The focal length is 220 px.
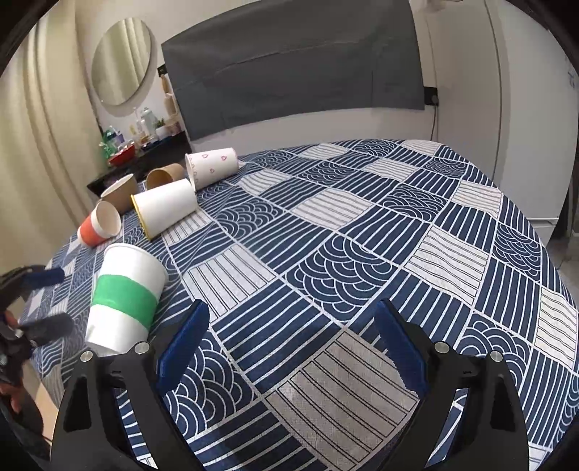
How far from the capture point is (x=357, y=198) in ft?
0.875

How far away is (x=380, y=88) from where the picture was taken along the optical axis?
71.9 cm

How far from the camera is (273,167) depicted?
39.8cm

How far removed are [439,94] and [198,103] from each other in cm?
112.6

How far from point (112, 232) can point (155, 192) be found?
0.575 feet

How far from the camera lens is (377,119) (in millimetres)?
812

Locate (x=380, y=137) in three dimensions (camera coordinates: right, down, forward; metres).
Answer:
(0.410, -0.463, 0.859)

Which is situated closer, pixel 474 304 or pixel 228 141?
pixel 474 304

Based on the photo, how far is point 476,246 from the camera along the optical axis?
16.5 cm

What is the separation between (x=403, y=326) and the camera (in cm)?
8.2

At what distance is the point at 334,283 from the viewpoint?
17.8 cm

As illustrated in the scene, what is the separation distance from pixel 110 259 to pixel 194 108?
1.059m

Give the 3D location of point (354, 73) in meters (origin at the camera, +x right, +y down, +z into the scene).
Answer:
(0.272, -0.690, 0.698)

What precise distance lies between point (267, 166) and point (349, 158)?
0.156m

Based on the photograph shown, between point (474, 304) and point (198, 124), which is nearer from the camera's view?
point (474, 304)

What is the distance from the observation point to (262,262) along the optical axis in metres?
0.213

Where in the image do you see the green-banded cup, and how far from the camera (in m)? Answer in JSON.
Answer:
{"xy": [125, 299], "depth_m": 0.137}

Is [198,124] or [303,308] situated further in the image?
[198,124]
